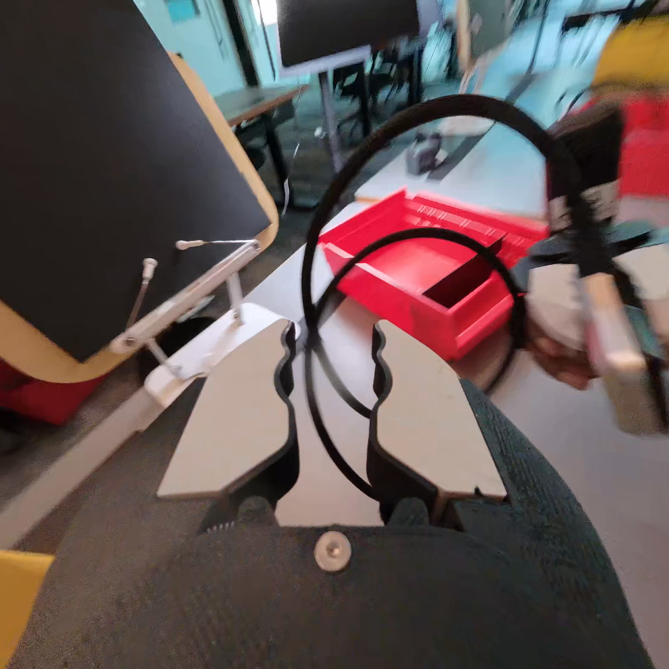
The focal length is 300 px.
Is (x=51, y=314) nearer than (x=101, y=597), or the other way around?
(x=101, y=597)

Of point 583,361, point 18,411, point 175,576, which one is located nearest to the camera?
point 175,576

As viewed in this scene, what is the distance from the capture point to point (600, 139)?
207mm

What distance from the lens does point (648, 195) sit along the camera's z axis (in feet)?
1.884

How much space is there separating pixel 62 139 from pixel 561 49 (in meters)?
3.354

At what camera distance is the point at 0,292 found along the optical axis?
0.264 m

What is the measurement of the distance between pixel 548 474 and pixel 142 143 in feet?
1.431

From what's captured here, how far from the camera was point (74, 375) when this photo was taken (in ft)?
0.980

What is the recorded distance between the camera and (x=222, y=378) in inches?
3.62

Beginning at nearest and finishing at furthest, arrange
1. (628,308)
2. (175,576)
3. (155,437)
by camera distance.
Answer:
(175,576), (155,437), (628,308)

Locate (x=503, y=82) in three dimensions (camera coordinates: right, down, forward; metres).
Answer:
(0.687, -1.022, 1.265)

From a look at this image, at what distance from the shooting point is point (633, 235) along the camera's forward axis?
0.674 feet

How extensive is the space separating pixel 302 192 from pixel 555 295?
2.840m

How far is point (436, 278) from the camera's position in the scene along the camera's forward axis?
0.543 meters

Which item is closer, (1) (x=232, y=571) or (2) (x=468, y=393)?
(1) (x=232, y=571)

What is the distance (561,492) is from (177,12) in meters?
5.744

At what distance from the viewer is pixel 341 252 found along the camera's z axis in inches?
18.59

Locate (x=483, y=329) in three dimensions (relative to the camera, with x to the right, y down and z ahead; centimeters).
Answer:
(19.2, -0.6, 39.1)

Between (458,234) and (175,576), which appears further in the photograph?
(458,234)

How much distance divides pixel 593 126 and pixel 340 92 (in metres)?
3.796

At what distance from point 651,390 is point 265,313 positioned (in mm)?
515

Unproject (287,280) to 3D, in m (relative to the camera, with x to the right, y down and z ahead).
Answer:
(-0.097, -0.109, 0.624)

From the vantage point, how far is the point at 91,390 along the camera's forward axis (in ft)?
4.856
